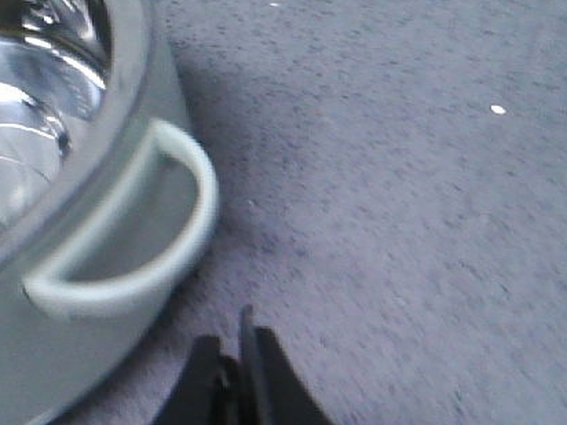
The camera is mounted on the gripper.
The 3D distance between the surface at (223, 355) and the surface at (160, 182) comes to 13.4cm.
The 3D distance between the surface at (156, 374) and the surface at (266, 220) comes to 9.4cm.
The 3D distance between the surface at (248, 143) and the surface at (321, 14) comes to 10.7cm.
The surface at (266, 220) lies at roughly 34.6cm from the camera.
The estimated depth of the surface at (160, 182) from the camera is 22.9cm.
